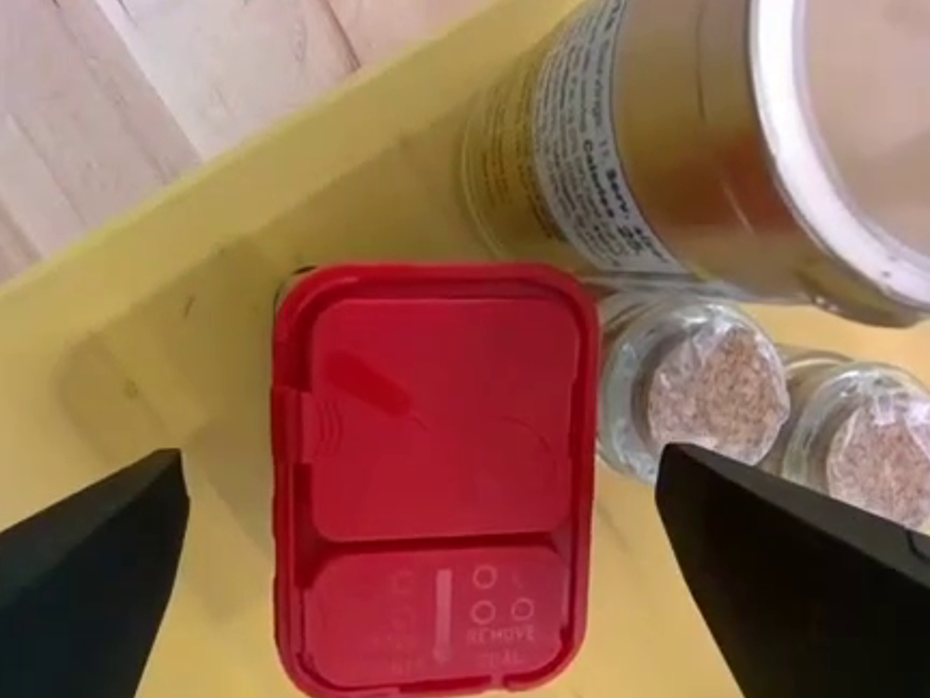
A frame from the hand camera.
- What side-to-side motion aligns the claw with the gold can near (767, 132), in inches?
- The lateral move that lines the hand up with the gold can near (767, 132) is 1.1 inches to the right.
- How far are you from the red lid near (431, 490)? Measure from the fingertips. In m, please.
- The red lid near (431, 490) lies roughly 0.011 metres from the fingertips.
